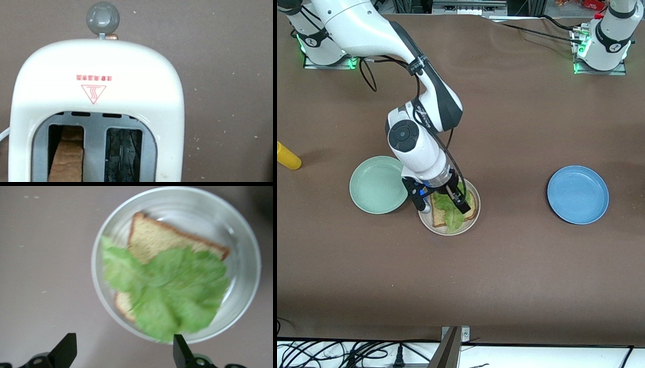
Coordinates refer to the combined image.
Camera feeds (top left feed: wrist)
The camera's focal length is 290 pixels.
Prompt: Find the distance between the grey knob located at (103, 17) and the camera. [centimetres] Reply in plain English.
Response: 20.3 cm or so.

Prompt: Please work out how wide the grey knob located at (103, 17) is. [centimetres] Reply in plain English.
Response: Close to 2.4 cm.

